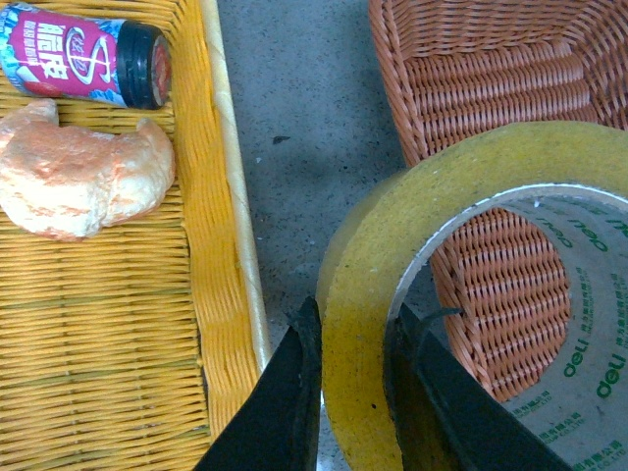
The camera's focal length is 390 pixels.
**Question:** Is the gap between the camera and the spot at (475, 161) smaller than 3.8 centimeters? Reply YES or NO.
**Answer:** NO

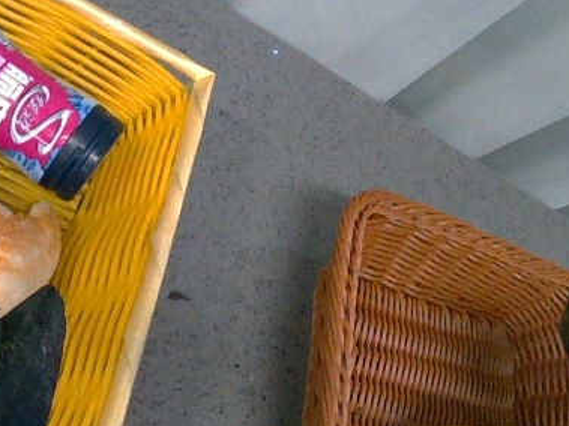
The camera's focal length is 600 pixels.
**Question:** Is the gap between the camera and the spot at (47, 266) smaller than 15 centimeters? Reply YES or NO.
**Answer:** NO

